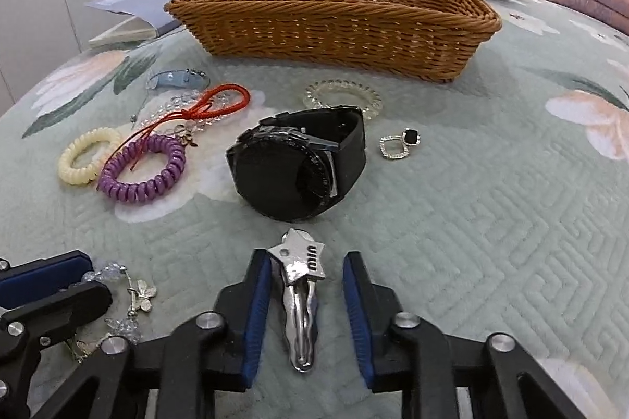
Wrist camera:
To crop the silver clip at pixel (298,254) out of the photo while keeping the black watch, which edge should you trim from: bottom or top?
bottom
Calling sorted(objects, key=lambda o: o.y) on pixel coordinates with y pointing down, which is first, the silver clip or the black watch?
the black watch
